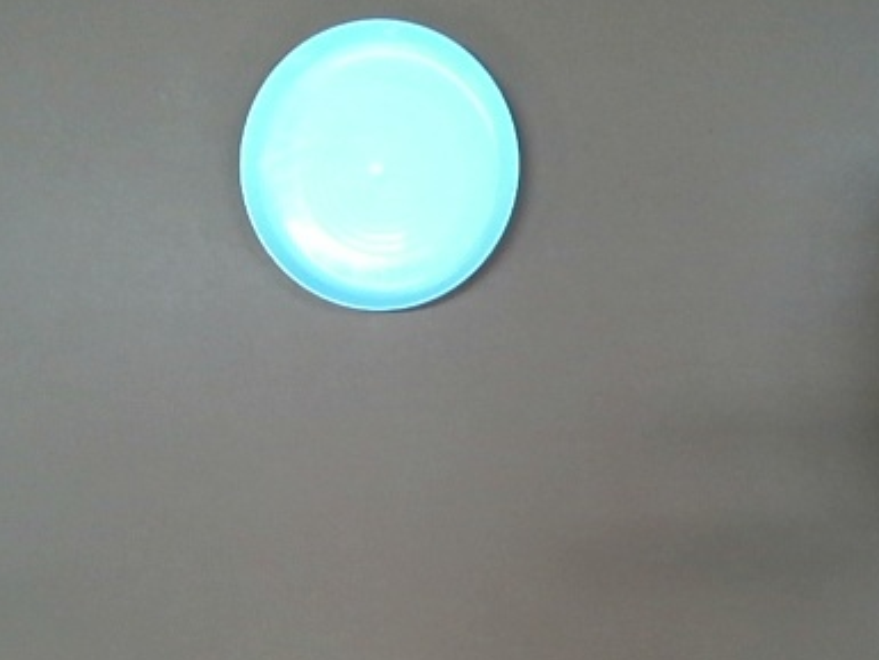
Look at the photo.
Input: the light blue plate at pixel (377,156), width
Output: Approx. 18.5 cm
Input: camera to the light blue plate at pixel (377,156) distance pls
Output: Approx. 59.0 cm
